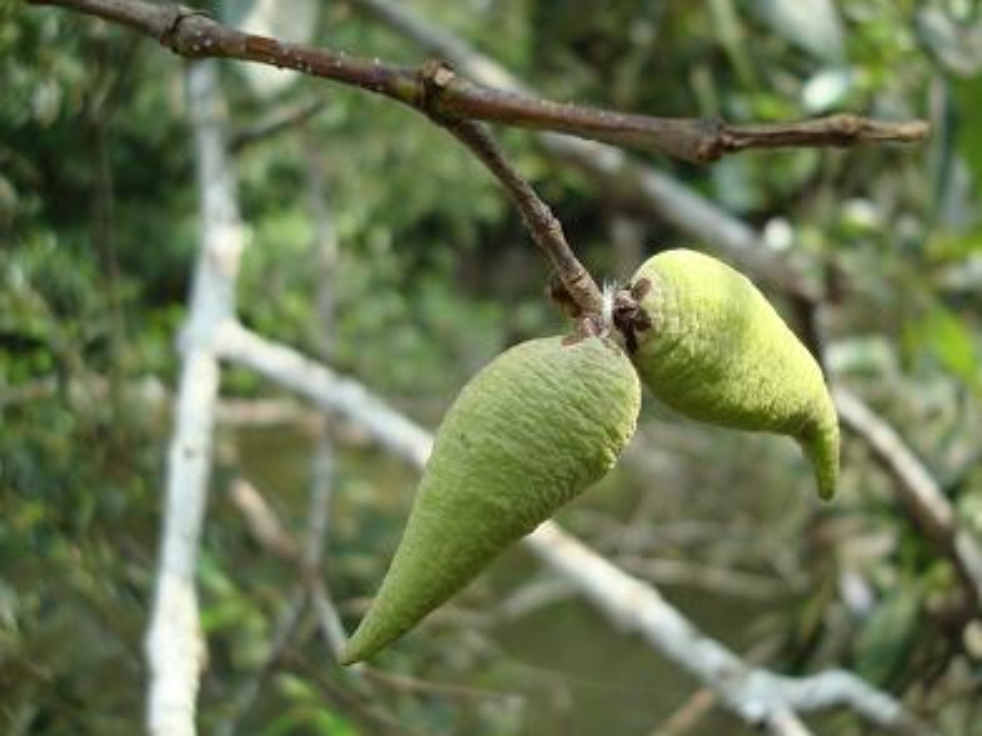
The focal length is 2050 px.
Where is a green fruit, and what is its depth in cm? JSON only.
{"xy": [504, 471], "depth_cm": 29.8}
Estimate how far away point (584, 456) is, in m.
0.308
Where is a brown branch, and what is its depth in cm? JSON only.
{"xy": [532, 214], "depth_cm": 30.7}
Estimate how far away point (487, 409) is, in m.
0.301
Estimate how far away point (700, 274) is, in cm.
32.2
